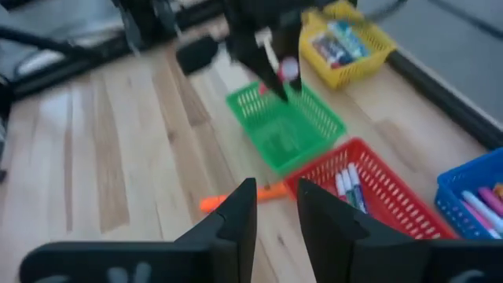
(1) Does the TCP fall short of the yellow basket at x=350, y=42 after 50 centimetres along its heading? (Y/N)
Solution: N
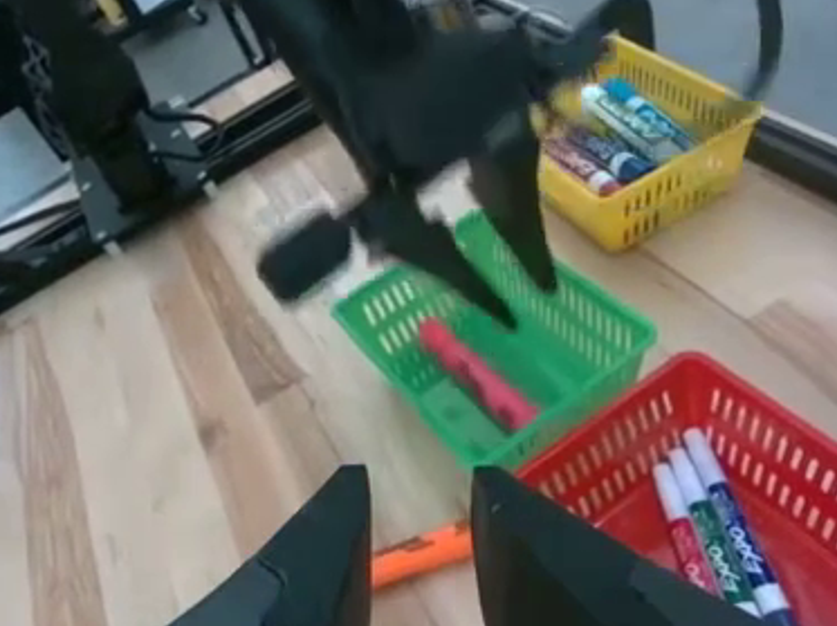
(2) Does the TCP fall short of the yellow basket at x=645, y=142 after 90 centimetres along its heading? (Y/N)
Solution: N
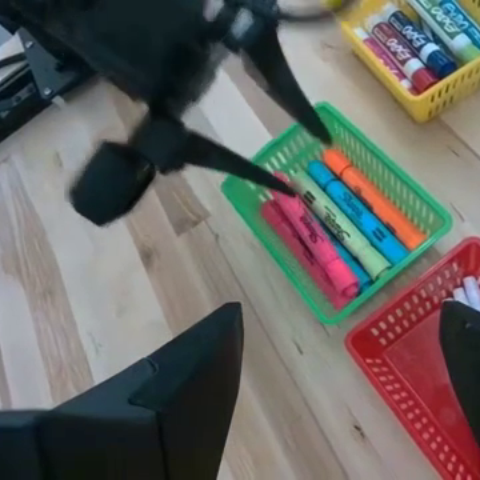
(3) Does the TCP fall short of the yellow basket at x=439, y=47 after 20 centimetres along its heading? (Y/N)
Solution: Y
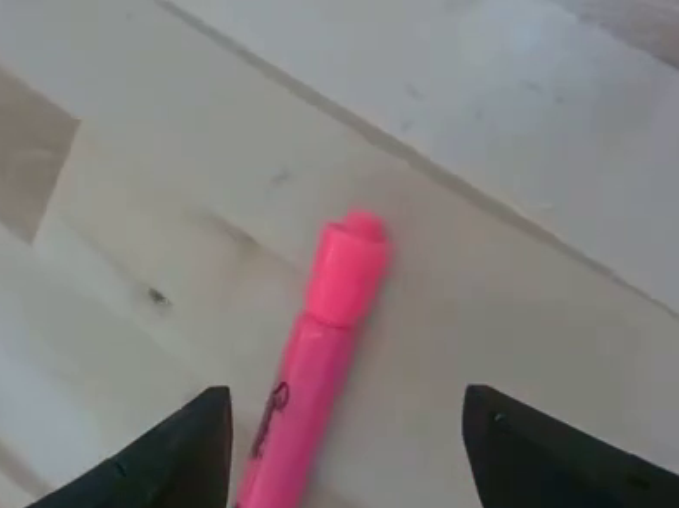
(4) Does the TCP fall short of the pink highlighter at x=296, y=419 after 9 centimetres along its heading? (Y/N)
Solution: N
